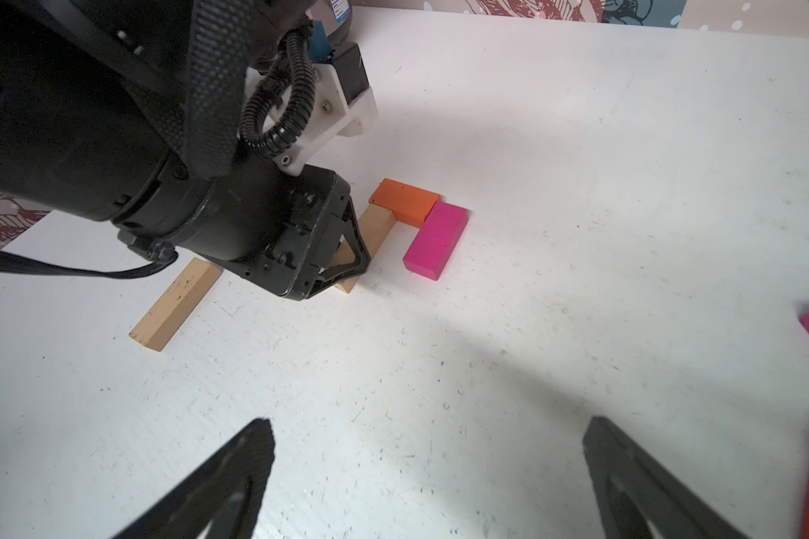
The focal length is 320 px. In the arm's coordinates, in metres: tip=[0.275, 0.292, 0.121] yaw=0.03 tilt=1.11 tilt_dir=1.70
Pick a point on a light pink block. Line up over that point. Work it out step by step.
Light pink block: at (433, 245)
Where the gripper would land: (468, 467)
Gap right in the image ~ -0.016 m
Gap up in the image ~ 0.136 m
Image right, in the arm's axes = (cos(yaw), sin(yaw)) = (cos(0.03), sin(0.03)) = (1.000, 0.030)
Image up, in the arm's axes = (-sin(yaw), cos(yaw)) = (-0.030, 1.000)
Move = gap right * image right + gap up * image up = -0.016 * (1.000, 0.030) + 0.136 * (-0.030, 1.000) = (-0.020, 0.136) m
Target = tip + move = (0.275, 0.292) + (-0.020, 0.136) = (0.255, 0.428) m
Length of the move = sqrt((-0.020)**2 + 0.136**2) = 0.137 m
Already lined up (within 0.02 m)? 0.137 >= 0.02, so no
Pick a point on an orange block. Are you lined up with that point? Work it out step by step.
Orange block: at (411, 202)
Where the gripper would land: (468, 467)
Gap right in the image ~ -0.036 m
Gap up in the image ~ 0.181 m
Image right, in the arm's axes = (cos(yaw), sin(yaw)) = (cos(0.03), sin(0.03)) = (1.000, 0.030)
Image up, in the arm's axes = (-sin(yaw), cos(yaw)) = (-0.030, 1.000)
Move = gap right * image right + gap up * image up = -0.036 * (1.000, 0.030) + 0.181 * (-0.030, 1.000) = (-0.041, 0.180) m
Target = tip + move = (0.275, 0.292) + (-0.041, 0.180) = (0.234, 0.472) m
Length of the move = sqrt((-0.041)**2 + 0.180**2) = 0.185 m
Lined up (within 0.02 m)? 0.185 >= 0.02, so no
